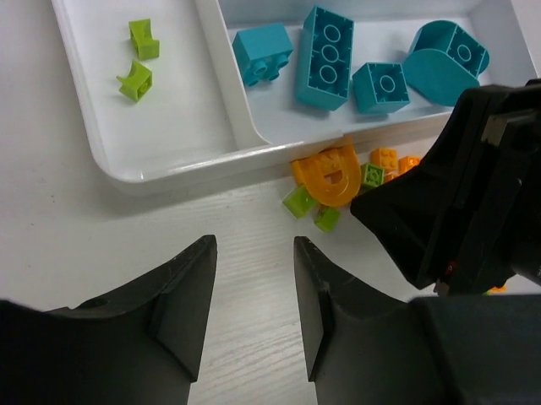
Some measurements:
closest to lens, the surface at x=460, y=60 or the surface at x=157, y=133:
The surface at x=157, y=133
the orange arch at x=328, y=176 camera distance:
9.2 inches
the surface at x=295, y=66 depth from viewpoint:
9.4 inches
